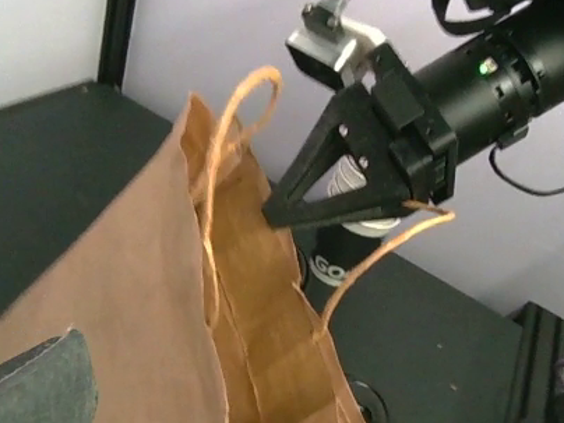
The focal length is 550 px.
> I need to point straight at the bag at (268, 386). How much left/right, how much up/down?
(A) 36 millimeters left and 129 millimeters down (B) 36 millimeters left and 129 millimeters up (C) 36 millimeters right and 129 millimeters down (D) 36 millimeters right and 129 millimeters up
(A)
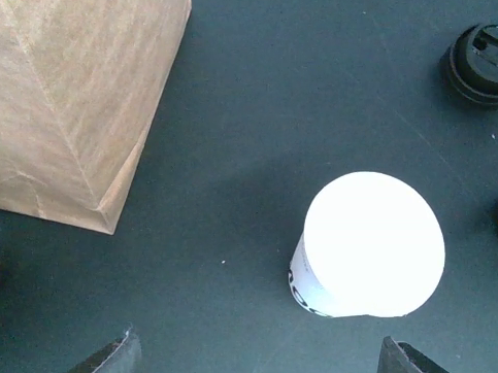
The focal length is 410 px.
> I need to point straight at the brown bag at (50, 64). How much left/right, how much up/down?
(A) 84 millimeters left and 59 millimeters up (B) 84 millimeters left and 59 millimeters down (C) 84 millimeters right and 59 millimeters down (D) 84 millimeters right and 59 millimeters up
(A)
